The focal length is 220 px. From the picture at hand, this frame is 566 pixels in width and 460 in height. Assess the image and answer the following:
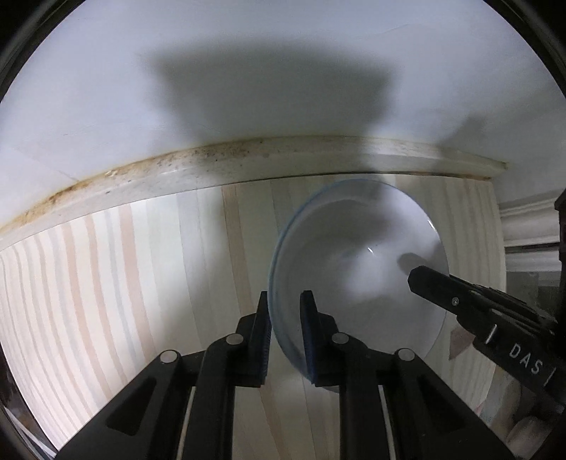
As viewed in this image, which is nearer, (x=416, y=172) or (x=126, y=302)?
(x=126, y=302)

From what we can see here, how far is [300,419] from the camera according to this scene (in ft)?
0.550

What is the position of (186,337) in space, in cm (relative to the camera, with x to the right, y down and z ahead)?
(-8.3, 8.2, 15.9)

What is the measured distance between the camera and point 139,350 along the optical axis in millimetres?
148

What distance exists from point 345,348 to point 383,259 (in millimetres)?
95

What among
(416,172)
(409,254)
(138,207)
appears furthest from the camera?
(416,172)

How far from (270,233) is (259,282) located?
42 mm

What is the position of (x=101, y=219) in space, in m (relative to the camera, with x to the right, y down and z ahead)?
(-0.173, -0.021, 0.153)

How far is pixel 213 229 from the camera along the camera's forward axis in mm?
174

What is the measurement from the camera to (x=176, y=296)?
0.530ft

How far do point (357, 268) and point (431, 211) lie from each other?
15.5 centimetres

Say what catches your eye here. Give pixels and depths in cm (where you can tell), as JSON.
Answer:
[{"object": "striped tablecloth", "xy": [124, 283], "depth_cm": 15.3}, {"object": "stained white moulding", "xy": [212, 170]}, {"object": "white bowl", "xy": [357, 262], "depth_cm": 15.3}]

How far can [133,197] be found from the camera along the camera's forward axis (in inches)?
6.15

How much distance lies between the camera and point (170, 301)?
6.31 inches

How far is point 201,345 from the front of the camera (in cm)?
16.1

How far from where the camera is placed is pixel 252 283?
17.5cm

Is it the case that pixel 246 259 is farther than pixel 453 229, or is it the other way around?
pixel 453 229

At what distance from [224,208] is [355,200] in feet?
0.350
